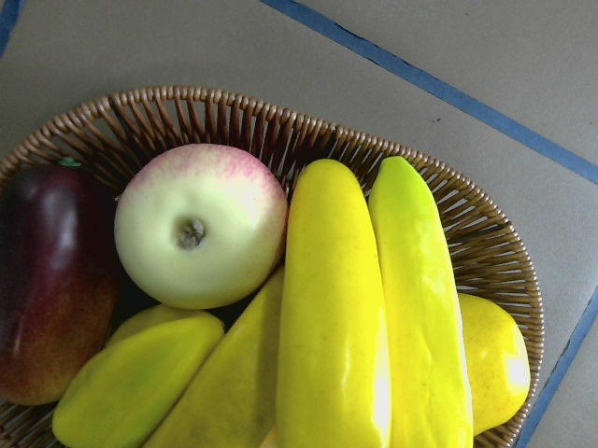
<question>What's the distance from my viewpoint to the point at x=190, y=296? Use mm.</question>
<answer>About 184 mm</answer>
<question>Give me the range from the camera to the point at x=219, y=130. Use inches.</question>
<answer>About 8.8 in</answer>
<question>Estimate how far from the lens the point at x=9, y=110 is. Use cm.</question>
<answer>About 23.8 cm</answer>
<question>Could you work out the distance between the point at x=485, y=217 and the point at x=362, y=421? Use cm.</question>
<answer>About 14.3 cm</answer>
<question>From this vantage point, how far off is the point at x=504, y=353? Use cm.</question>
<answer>About 20.5 cm</answer>
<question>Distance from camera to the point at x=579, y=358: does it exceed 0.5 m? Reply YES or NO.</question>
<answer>NO</answer>
